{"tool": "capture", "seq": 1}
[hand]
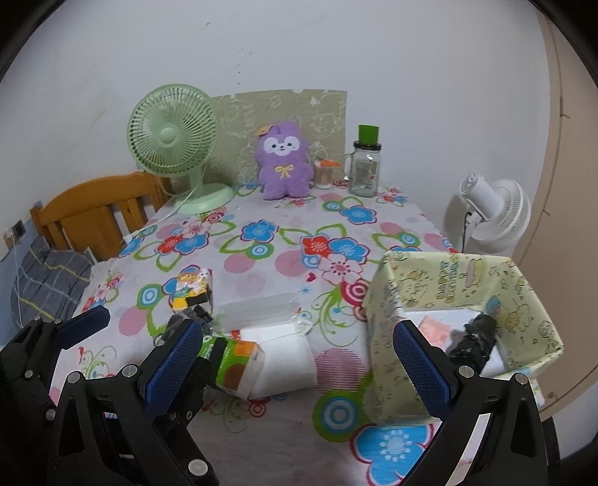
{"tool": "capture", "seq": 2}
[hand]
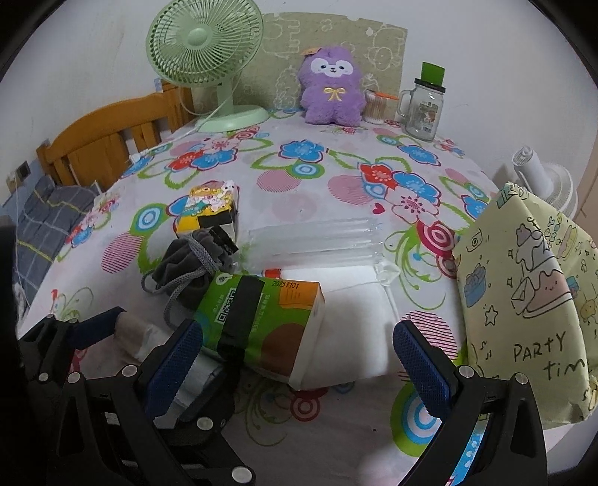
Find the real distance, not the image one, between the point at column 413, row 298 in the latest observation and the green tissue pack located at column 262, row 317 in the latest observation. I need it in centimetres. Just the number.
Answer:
12.2
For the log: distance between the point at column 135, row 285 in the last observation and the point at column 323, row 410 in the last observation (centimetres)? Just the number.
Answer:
18.3
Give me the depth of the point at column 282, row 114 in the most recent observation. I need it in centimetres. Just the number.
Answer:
48.9
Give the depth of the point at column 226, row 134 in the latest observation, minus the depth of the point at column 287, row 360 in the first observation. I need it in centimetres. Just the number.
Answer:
18.6
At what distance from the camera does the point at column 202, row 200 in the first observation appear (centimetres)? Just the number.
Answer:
55.4
